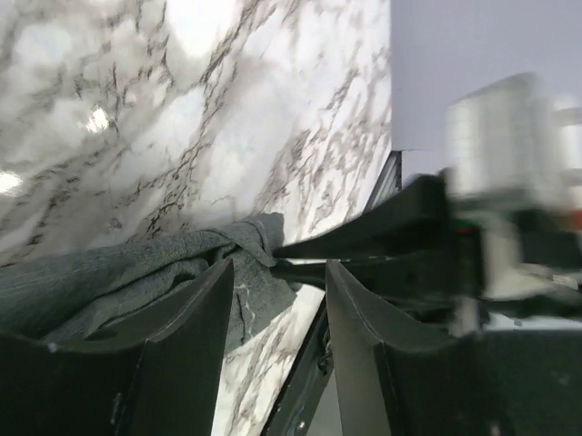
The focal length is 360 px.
- Which is the more distant of pixel (446, 403) and pixel (471, 175)?
- Pixel (471, 175).
- Which is the more distant of pixel (283, 302) and pixel (40, 22)?
- Pixel (283, 302).
- Which is the more distant of pixel (77, 44) and pixel (157, 173)?
- Pixel (157, 173).
- Need depth of pixel (388, 280) from the camera.
- About 170 millimetres.
- How distant is pixel (157, 173) from pixel (283, 302)?
- About 135 millimetres.
